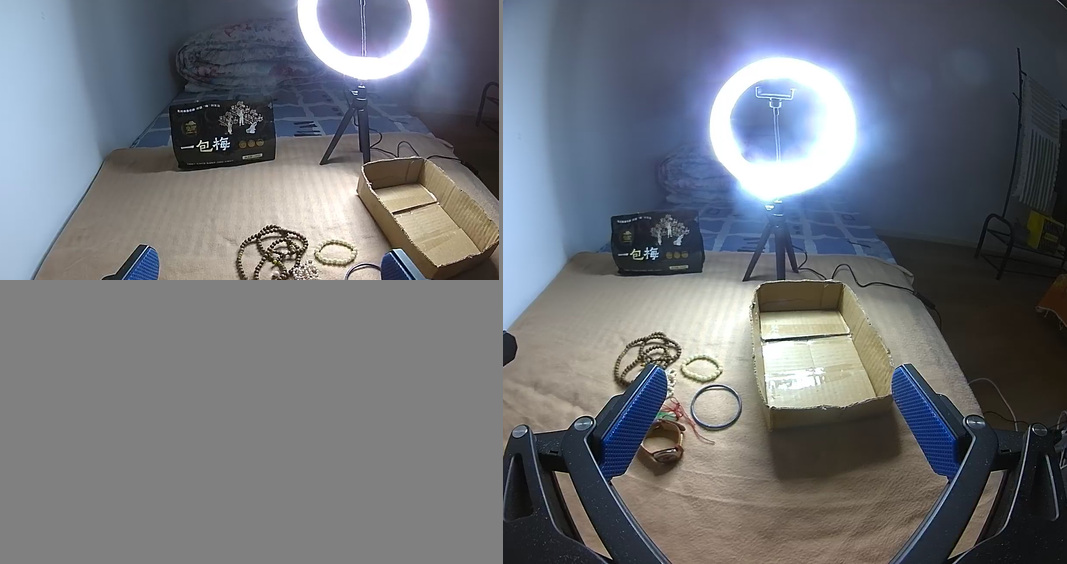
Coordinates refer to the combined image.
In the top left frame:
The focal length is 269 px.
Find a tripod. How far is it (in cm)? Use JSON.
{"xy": [360, 108], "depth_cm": 52.6}
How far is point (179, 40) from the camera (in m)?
1.257
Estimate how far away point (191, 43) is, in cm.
110.3
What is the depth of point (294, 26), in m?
1.099
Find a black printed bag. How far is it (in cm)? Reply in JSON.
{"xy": [222, 135], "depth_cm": 59.3}
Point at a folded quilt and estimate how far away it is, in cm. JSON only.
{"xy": [245, 50], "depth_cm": 114.0}
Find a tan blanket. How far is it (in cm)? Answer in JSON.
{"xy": [188, 211], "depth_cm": 48.6}
